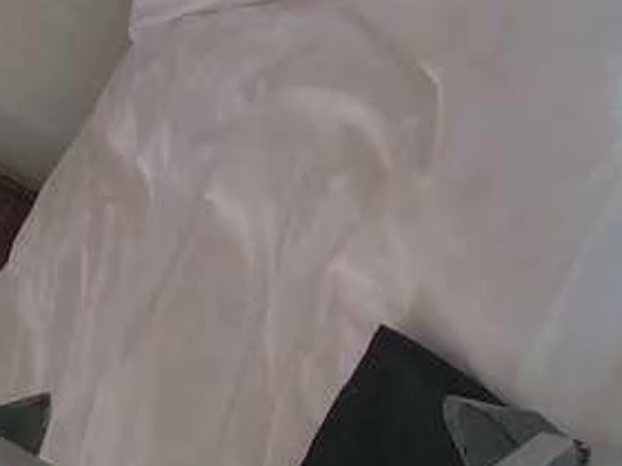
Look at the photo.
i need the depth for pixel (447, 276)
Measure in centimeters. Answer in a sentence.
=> Judging by eye, pixel (447, 276) is 46.5 centimetres from the camera.
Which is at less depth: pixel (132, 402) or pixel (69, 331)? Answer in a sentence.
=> Of pixel (132, 402) and pixel (69, 331), the lower depth value goes to pixel (132, 402).
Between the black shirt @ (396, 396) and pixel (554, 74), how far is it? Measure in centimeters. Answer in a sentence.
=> Taking depth into account, pixel (554, 74) and the black shirt @ (396, 396) are 18.7 centimetres apart.
